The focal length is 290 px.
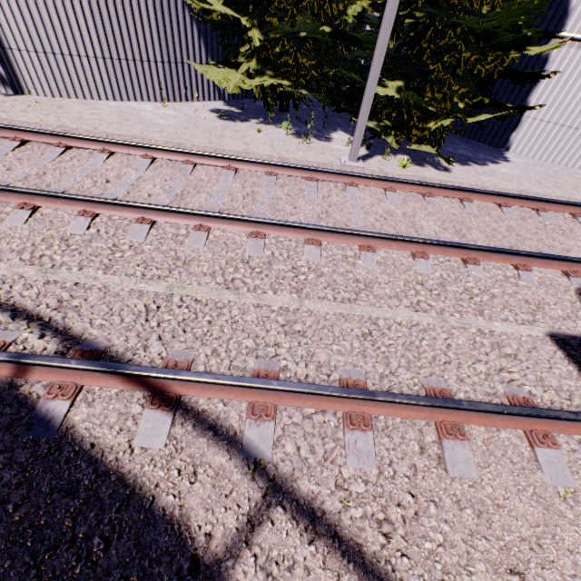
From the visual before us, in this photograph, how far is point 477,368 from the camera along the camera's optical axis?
2955 mm

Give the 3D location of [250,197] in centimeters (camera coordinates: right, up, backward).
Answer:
(-68, 158, -493)

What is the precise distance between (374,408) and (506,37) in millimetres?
7683

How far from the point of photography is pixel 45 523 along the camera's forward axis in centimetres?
175

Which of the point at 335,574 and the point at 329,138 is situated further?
the point at 329,138

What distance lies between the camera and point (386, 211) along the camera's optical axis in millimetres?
5172

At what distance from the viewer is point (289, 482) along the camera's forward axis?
6.70 feet

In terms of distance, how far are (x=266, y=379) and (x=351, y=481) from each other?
0.94 meters

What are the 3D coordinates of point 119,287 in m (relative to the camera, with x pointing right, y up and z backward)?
(-1.98, 0.04, -3.36)

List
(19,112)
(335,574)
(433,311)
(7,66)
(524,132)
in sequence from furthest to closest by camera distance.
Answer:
1. (524,132)
2. (7,66)
3. (19,112)
4. (433,311)
5. (335,574)

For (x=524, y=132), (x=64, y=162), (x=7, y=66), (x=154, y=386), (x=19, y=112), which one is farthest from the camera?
(x=524, y=132)

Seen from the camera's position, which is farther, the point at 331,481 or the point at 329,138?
the point at 329,138

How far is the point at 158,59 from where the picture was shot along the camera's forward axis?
814 cm

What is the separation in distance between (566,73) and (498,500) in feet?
36.6

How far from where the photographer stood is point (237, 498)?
76.5 inches

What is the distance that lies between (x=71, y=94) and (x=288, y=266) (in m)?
8.91

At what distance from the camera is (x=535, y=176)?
7934mm

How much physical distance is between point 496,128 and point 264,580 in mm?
12285

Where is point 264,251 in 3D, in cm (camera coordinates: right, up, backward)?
(-35, 52, -393)

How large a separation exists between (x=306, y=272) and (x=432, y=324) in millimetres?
1646

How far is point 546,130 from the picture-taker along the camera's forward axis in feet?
28.5

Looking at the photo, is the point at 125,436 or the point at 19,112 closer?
the point at 125,436

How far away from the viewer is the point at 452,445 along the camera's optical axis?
7.59 ft
